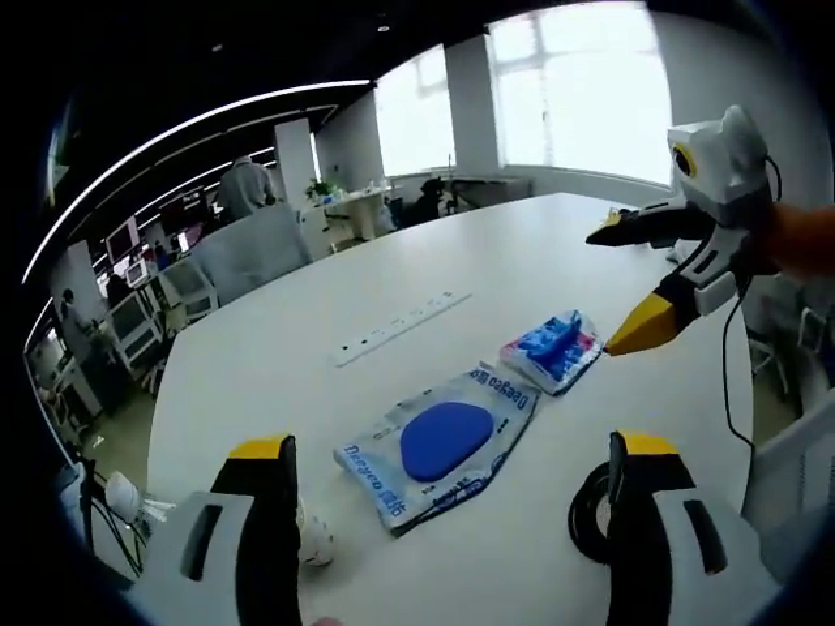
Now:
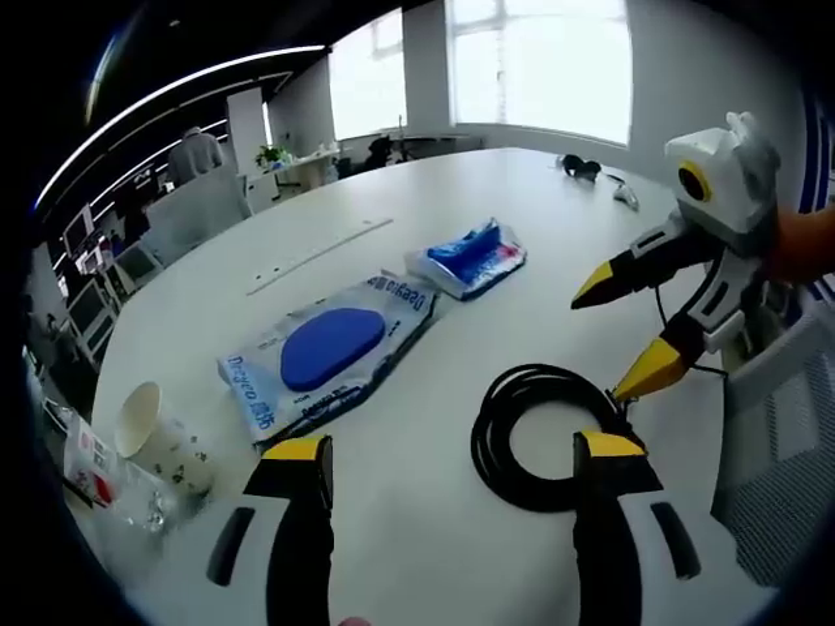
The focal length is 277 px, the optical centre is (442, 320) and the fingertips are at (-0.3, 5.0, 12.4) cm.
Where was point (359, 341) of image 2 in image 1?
[473, 436]
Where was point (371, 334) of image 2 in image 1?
[483, 431]
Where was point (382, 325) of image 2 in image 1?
[491, 422]
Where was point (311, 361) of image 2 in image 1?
[431, 454]
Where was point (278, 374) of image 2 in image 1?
[400, 466]
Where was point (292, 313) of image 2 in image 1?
[402, 403]
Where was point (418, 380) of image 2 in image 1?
[526, 471]
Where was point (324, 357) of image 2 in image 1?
[443, 451]
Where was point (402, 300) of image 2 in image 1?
[506, 398]
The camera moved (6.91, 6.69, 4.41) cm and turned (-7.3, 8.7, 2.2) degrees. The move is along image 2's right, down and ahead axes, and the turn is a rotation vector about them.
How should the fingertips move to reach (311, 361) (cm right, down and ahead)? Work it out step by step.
Same point in image 1: (431, 454)
Lens distortion: too large to triangulate
Depth by eye ≈ 21.7 cm
Right of the camera ≈ -11.3 cm
Down from the camera ≈ 3.5 cm
From the fingertips = (right, down, depth) - fingertips = (-11.3, 3.5, 21.7) - (-0.3, 5.0, 12.4) = (-11.0, -1.5, 9.3) cm
If I closed now, would that point be between the fingertips? no
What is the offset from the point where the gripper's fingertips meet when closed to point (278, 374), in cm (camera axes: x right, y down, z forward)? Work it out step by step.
Same point in image 1: (400, 466)
Lens distortion: too large to triangulate
Depth by eye ≈ 21.0 cm
Right of the camera ≈ -14.5 cm
Down from the camera ≈ 4.8 cm
From the fingertips = (right, down, depth) - fingertips = (-14.5, 4.8, 21.0) - (-0.3, 5.0, 12.4) = (-14.2, -0.2, 8.6) cm
If I closed now, would that point be between the fingertips? no
